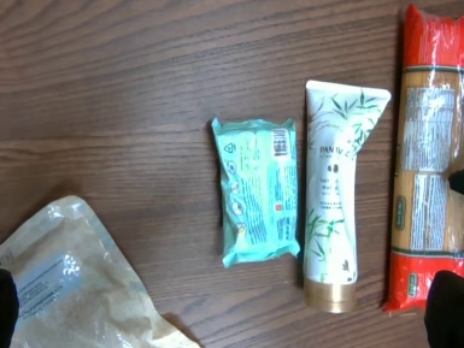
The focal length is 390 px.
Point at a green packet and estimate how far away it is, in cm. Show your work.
Location: (254, 141)
Edges: (252, 121), (264, 259)
Apparent span = sqrt((264 - 252)**2 + (259 - 121)**2) = 139 px
Physical span ~ 12.4 cm
Depth = focal length * physical span / apparent span = 390 * 12.4 / 139 = 34.8 cm
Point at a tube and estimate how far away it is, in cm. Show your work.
Location: (346, 106)
Edges: (322, 310), (348, 86)
Apparent span = sqrt((348 - 322)**2 + (310 - 86)**2) = 226 px
Physical span ~ 20.7 cm
Depth = focal length * physical span / apparent span = 390 * 20.7 / 226 = 35.7 cm
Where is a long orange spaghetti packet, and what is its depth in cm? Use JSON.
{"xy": [442, 39], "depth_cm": 36.9}
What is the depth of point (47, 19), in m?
0.332
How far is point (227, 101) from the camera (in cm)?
36.7
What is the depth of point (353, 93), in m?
0.366
